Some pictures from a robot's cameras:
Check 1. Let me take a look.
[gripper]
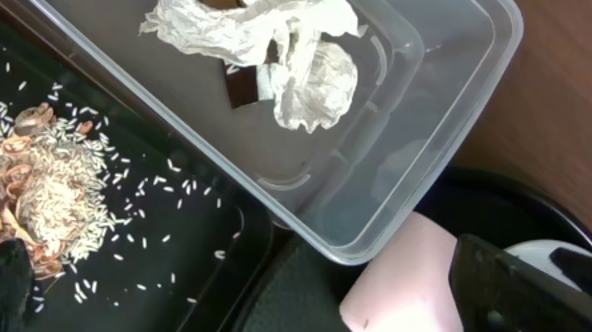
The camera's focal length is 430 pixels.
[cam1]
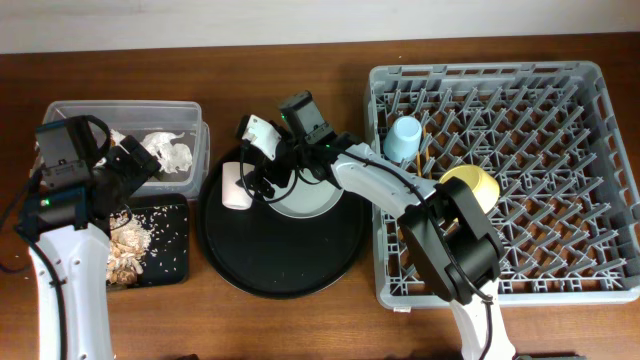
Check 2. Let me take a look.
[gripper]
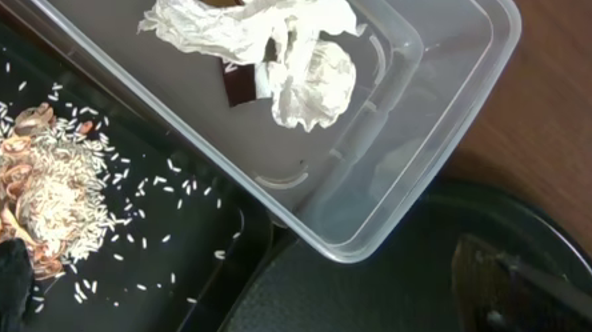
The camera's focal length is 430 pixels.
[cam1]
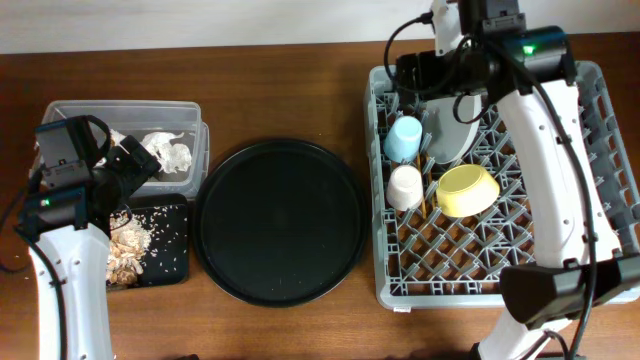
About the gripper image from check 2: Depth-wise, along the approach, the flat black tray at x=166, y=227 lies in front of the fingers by 15.8 cm.
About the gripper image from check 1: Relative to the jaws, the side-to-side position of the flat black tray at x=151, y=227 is 6.3 cm left.
